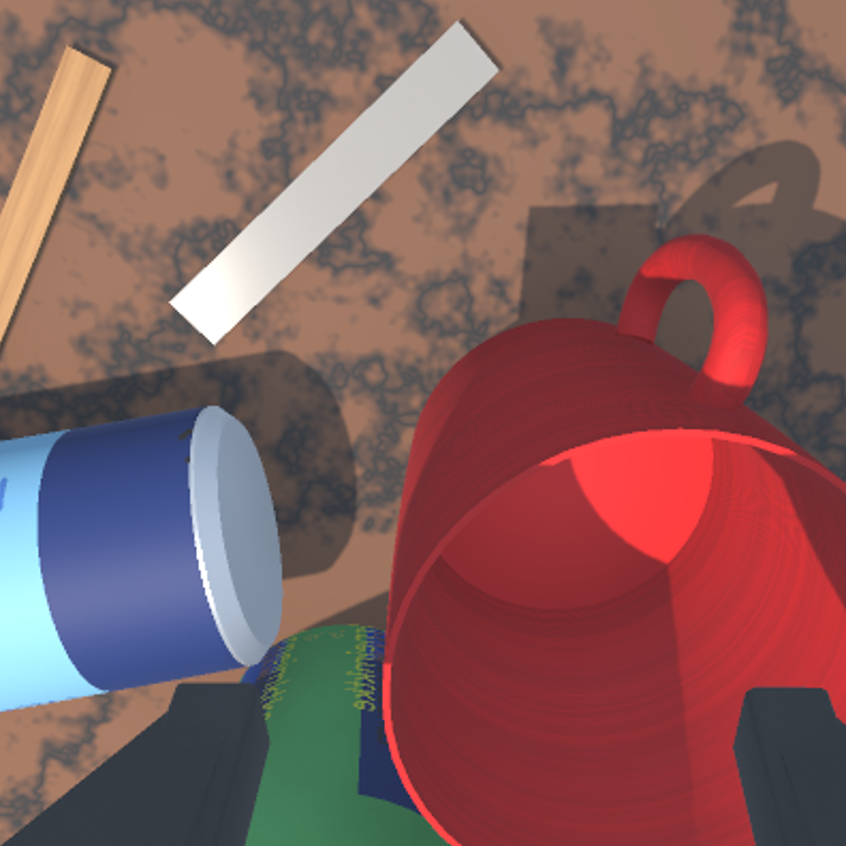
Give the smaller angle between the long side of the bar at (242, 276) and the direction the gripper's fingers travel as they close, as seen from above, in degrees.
Roughly 42°
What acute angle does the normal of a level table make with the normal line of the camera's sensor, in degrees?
Roughly 18°
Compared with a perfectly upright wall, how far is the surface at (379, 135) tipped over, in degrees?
Roughly 90°
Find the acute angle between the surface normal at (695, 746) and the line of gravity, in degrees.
Roughly 88°
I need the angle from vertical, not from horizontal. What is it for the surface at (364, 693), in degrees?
Roughly 3°
